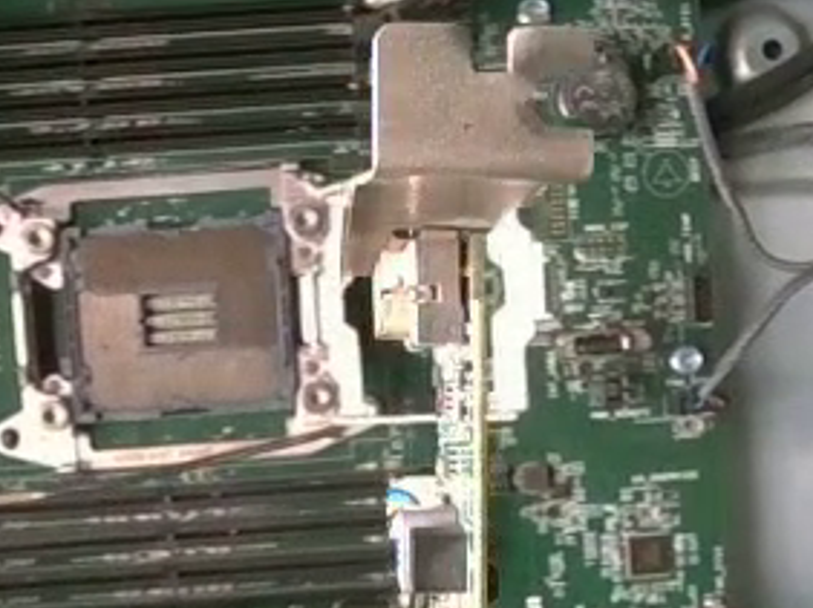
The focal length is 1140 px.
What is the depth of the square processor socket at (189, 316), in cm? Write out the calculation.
Real size ≈ 8.7 cm
Edges: (15, 331), (345, 304)
Size in the image = √((345 − 15)² + (331 − 304)²) = 331 px
Depth = focal length × real size / size in the image = 1140 × 8.7 / 331 = 30.0 cm
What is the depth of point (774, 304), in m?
0.254
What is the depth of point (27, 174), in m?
0.299
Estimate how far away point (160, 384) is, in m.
0.300
